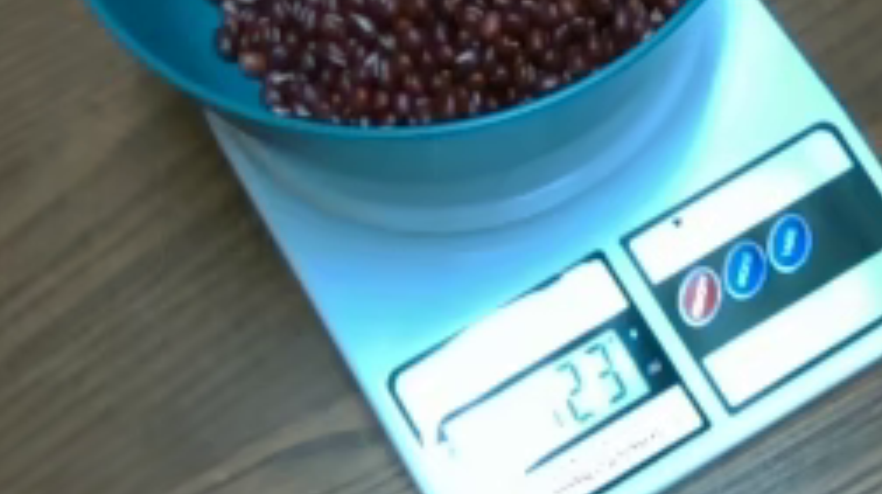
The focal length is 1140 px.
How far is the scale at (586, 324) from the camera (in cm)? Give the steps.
True size ~ 15.2 cm
Edges: (343, 360), (818, 81)
Size in the image = sqrt((818 - 343)**2 + (360 - 81)**2) = 551 px
Depth = focal length * true size / size in the image = 1140 * 15.2 / 551 = 31.4 cm
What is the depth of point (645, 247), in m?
0.309
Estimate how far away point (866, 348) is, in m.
0.305
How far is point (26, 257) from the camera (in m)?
0.345
